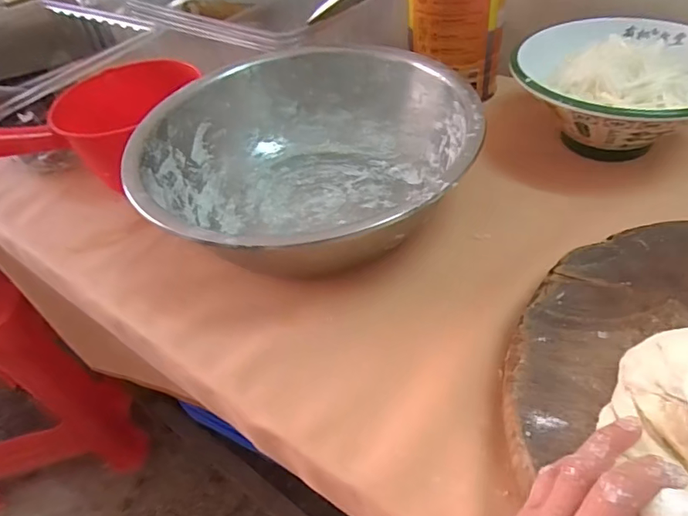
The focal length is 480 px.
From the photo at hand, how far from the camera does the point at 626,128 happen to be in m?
0.449

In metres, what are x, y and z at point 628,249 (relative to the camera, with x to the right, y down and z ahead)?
(0.240, -0.008, 0.392)

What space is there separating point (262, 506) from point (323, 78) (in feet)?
2.838

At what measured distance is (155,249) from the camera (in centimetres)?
51.4

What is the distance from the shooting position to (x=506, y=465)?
319 mm

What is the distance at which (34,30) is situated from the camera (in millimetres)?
864

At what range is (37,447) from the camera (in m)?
1.077

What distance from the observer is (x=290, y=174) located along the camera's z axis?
591mm

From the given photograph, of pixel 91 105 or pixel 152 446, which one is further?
pixel 152 446

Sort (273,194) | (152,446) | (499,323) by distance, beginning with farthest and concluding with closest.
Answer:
(152,446) → (273,194) → (499,323)

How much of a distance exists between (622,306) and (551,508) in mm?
175

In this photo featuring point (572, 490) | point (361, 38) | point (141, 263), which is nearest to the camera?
point (572, 490)

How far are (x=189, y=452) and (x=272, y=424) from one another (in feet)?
2.761

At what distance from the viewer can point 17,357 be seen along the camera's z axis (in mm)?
925

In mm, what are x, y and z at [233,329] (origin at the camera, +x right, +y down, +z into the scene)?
(-99, 64, 435)

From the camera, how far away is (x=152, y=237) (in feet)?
1.736

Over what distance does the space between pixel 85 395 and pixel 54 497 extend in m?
0.253

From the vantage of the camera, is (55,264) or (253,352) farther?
(55,264)

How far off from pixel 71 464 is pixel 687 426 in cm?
122.2

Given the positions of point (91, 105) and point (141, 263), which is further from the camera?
point (91, 105)

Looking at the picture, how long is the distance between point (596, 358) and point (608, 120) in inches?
9.85

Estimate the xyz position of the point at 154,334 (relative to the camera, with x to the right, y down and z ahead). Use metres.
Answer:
(-0.173, 0.070, 0.447)

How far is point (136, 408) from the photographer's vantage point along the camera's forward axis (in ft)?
3.559
